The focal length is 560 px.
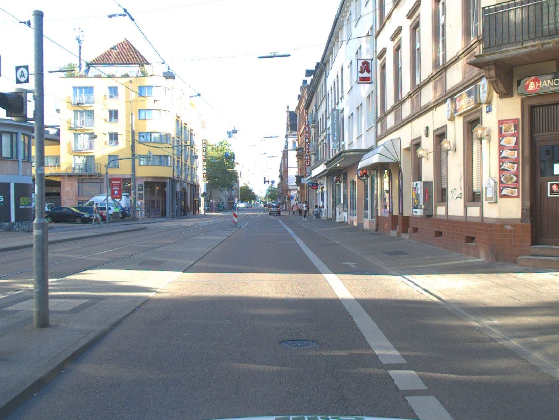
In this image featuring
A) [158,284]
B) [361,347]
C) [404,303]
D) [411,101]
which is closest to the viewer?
[361,347]

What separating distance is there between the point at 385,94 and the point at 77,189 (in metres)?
55.0

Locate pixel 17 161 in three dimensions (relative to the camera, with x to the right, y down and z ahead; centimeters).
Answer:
(-1661, -291, 3605)

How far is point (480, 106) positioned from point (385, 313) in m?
7.56

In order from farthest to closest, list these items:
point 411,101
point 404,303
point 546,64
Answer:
point 411,101 → point 546,64 → point 404,303

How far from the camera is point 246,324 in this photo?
7.11 metres

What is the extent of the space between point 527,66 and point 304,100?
6691cm

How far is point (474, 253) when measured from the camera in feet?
46.0

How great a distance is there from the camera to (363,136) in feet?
100

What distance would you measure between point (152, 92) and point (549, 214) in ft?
211

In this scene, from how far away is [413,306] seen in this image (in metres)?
8.44

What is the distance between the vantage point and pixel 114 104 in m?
71.0

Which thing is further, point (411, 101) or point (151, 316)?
point (411, 101)

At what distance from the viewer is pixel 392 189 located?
2354 cm

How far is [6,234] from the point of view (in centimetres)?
3508

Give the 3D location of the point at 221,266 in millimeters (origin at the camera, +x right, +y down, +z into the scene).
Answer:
(-1436, 1322, 13982)

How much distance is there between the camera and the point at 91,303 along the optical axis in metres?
8.53

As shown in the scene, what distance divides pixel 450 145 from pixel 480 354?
10421mm

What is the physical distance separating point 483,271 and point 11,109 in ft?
30.2

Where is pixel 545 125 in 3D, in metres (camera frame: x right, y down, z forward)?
(5.71, -1.73, 12.01)

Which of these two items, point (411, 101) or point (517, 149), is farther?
point (411, 101)

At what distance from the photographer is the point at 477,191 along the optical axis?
47.2ft
